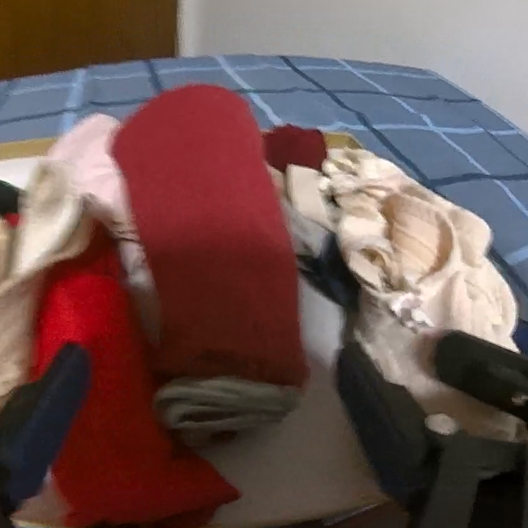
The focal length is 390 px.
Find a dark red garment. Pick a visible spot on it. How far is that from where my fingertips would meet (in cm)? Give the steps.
Where the fingertips would meet: at (210, 346), depth: about 13.1 cm
Dark red garment: at (205, 206), depth: about 14.9 cm
Ahead = object depth - fingertip depth = 14.9 - 13.1 = 1.8 cm
Right of the fingertips: about -0.2 cm
Down from the fingertips: about -5.0 cm
Distance = sqrt(ahead^2 + right^2 + down^2) = sqrt(1.8^2 + (-0.2)^2 + (-5.0)^2) = 5.3 cm
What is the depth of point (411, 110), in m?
0.429
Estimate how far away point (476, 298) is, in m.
0.118
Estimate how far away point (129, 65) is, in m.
0.508
